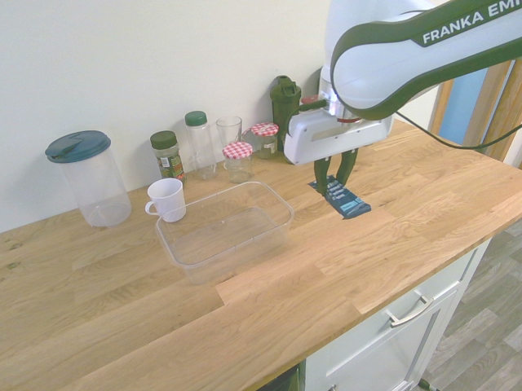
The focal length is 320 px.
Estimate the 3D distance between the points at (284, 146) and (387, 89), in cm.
22.0
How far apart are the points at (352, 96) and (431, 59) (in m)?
0.078
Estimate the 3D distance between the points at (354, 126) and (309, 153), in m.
0.088
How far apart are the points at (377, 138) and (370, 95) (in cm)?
24.8
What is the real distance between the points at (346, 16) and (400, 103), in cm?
15.2
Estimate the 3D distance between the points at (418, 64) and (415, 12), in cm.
10.6
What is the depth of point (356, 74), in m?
0.322
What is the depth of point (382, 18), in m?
0.386
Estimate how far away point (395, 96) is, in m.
0.314
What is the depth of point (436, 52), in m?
0.277
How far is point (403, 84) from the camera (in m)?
0.304
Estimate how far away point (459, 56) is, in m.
0.269
